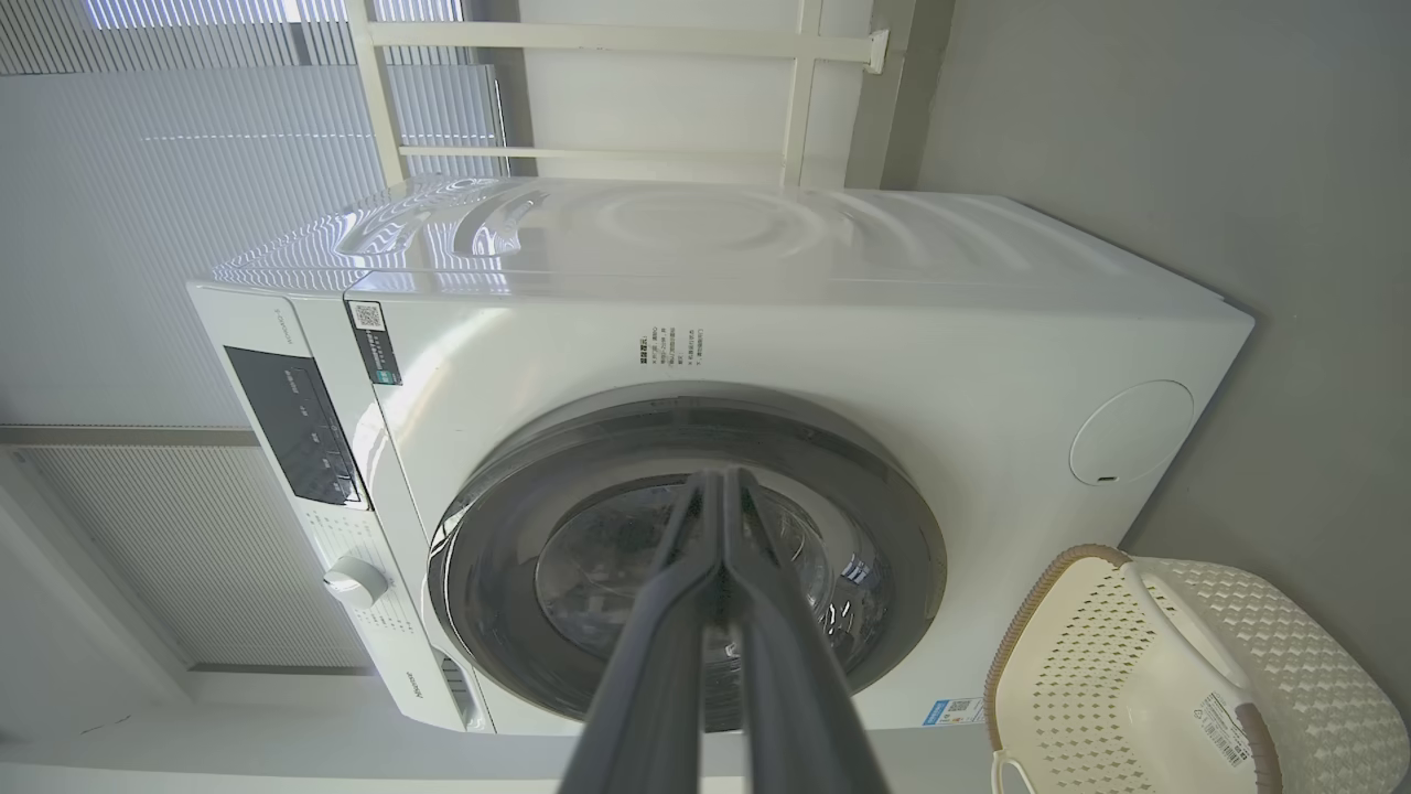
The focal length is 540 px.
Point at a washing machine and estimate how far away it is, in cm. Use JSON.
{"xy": [516, 345], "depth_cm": 36.8}
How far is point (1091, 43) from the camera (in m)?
0.55
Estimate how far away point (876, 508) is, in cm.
39.6
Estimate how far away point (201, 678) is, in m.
1.55
